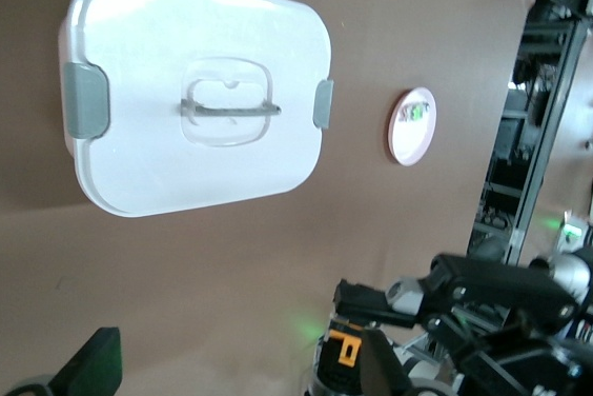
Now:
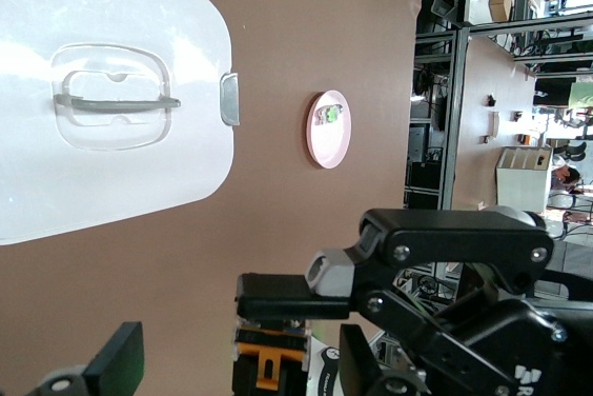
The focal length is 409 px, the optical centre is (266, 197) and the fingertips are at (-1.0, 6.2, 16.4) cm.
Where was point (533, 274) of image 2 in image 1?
[559, 324]
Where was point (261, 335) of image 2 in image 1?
[348, 327]
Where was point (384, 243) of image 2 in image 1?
[447, 284]
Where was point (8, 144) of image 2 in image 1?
[145, 139]
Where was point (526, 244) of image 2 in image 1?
[555, 304]
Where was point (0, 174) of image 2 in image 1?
[137, 162]
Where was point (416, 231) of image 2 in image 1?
[474, 280]
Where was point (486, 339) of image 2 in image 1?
[515, 363]
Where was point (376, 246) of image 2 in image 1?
[441, 284]
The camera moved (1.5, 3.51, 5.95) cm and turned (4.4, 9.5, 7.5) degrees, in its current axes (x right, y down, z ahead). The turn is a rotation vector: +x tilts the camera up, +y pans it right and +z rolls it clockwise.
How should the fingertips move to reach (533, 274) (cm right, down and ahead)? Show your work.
Match in image 1: (559, 324)
Lens distortion: small
Without the rotation = (559, 324) rotated by (-4.4, -9.5, -7.5) degrees = (486, 312)
Parallax in x = 486 − 533 = -47 px
Pixels from centre = 486 − 266 = 220 px
Depth = (focal length × move right − pixels from centre × move ahead) / parallax = (409 × 1.5 − 220 × 5.95) / (-47) = (613.5 − 1309) / (-47) = -695.5 / (-47) = 14.8 cm
Right of the camera = (x − centre x) × depth / focal length = (533 − 266) × 14.8 / 409 = 9.7 cm
Down from the camera = (y − centre y) × depth / focal length = (274 − 197) × 14.8 / 409 = 2.8 cm
Offset = (right, down, depth) − fingertips = (9.7, 2.8, 14.8) − (-1.0, 6.2, 16.4) = (10.7, -3.4, -1.6) cm
Would closing now pinch that exact spot? no
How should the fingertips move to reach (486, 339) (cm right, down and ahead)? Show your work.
Match in image 1: (515, 363)
Lens distortion: small, but there's too little parallax to triangulate reliably
Depth ≈ 15.1 cm
Right of the camera = (x − centre x) × depth / focal length = (486 − 266) × 15.1 / 409 = 8.1 cm
Down from the camera = (y − centre y) × depth / focal length = (339 − 197) × 15.1 / 409 = 5.2 cm
Offset = (right, down, depth) − fingertips = (8.1, 5.2, 15.1) − (-1.0, 6.2, 16.4) = (9.1, -1.0, -1.3) cm
Would closing now pinch that exact spot? no
